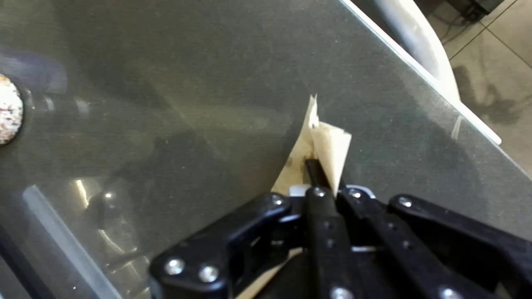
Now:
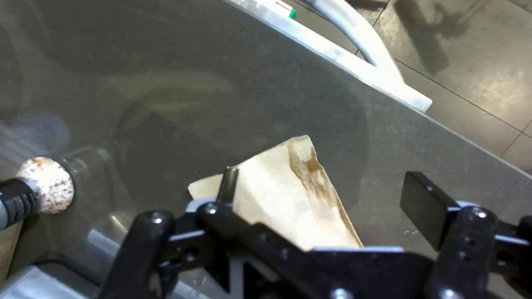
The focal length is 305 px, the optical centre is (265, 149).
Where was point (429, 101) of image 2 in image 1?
[497, 139]
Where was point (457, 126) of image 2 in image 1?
hidden
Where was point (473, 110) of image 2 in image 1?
hidden
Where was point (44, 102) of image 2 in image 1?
[26, 11]
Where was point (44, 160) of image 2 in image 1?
[2, 78]
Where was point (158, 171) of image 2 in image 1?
[124, 128]
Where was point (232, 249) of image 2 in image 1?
on the gripper
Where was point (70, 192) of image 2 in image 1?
[14, 124]
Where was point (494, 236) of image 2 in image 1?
on the gripper
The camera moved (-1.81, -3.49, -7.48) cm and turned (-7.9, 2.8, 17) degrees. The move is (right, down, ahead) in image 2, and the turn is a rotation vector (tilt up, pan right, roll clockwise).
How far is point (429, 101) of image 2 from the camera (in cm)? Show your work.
In image 1: (497, 139)
Lens distortion: small
Corrected for the turn = (497, 139) rotated by (7.9, -2.8, -17) degrees = (462, 33)
Parallax in y = 33 - 101 = -68 px
Pixels from centre = 33 - 149 = -116 px
Depth = (focal length * move down - pixels from centre * move ahead) / parallax = (305 * (-3.49) - (-116) * (-7.48)) / (-68) = (-1064.45 - 867.68) / (-68) = -1932.13 / (-68) = 28.4 cm
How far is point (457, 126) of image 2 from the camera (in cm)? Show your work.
In image 1: hidden, so can't triangulate
Estimated depth ~ 109.1 cm
